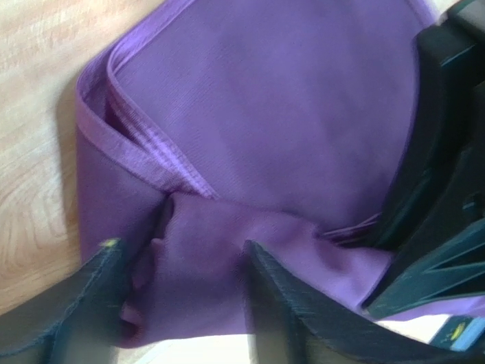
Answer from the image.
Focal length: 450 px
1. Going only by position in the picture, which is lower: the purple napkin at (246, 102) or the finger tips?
The finger tips are lower in the picture.
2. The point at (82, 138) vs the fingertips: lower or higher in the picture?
The point at (82, 138) is higher in the picture.
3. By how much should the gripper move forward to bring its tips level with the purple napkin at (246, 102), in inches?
3.0 in along the approach axis.
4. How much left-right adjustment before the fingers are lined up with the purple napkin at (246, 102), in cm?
I'd say 2.6 cm to the right.
